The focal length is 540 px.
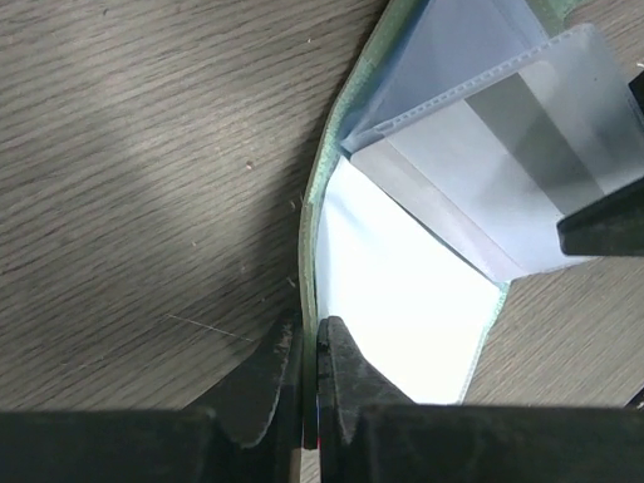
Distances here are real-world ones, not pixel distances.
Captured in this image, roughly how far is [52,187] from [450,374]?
0.140 m

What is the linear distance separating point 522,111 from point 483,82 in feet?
0.039

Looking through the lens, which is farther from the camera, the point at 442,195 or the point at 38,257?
the point at 442,195

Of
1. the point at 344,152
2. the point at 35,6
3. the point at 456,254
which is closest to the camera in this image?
the point at 35,6

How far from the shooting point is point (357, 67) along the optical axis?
0.147 meters

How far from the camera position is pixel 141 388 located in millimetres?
135

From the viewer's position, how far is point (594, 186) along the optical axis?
14.1 cm

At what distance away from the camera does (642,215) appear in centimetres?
11.8

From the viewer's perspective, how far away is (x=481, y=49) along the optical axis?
16.5 cm

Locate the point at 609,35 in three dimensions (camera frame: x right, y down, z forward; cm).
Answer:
(10.9, -7.8, 20.9)

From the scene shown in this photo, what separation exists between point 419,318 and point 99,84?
0.115 metres

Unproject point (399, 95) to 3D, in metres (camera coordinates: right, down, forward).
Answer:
(0.022, -0.041, 0.153)

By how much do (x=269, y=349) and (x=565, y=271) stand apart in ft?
0.541

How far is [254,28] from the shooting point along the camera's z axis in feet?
0.428

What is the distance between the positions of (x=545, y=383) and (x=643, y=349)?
8.4cm

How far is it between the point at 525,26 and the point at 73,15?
0.133m

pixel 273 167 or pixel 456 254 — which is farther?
pixel 456 254

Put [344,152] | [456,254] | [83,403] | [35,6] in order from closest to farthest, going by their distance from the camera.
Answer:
[35,6]
[83,403]
[344,152]
[456,254]

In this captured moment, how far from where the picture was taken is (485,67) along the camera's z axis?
167mm

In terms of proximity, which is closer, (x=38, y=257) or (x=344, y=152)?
(x=38, y=257)

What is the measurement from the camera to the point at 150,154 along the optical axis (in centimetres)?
12.4

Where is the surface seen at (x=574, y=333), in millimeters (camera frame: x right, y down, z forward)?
(114, 42, 245)

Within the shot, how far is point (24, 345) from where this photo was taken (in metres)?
0.118
